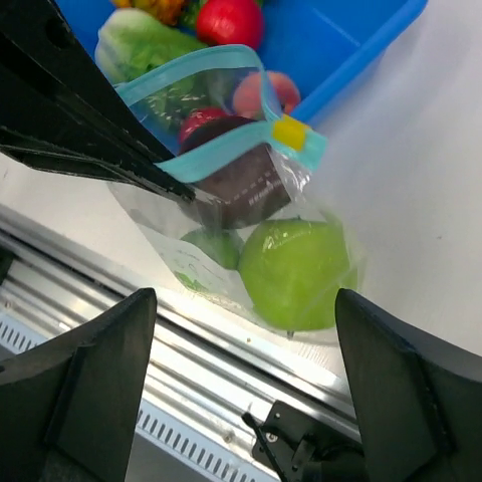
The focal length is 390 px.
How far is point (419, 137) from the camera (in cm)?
45.2
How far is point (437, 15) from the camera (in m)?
0.47
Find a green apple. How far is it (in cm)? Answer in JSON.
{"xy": [295, 266], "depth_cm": 20.8}
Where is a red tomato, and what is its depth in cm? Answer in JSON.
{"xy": [226, 22], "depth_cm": 44.2}
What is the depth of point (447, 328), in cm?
42.0
